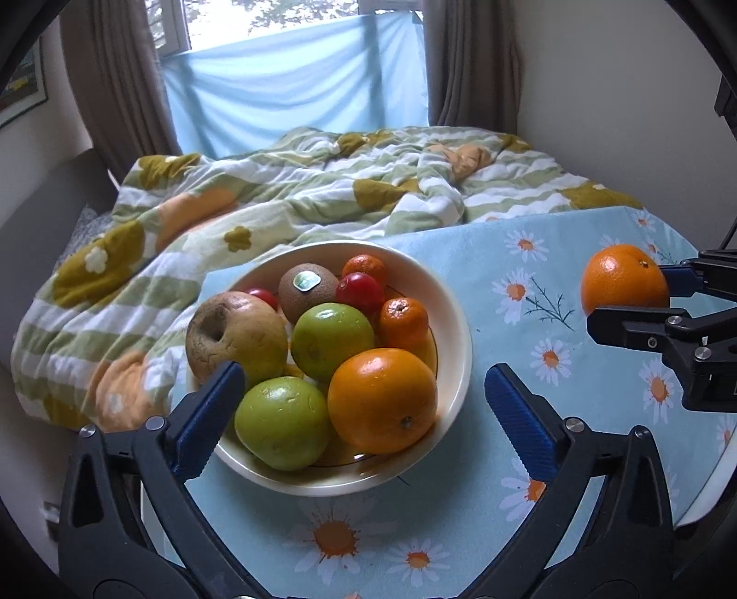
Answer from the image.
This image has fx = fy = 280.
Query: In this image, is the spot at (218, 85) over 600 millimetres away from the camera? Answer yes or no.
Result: Yes
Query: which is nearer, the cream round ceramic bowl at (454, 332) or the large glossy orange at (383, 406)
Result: The large glossy orange
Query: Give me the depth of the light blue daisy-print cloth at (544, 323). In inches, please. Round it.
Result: 8 inches
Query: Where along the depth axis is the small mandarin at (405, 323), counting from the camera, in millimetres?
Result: 180 millimetres
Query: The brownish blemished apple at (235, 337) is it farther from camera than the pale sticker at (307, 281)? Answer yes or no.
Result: No
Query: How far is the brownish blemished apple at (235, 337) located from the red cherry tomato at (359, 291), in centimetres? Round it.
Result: 9 centimetres
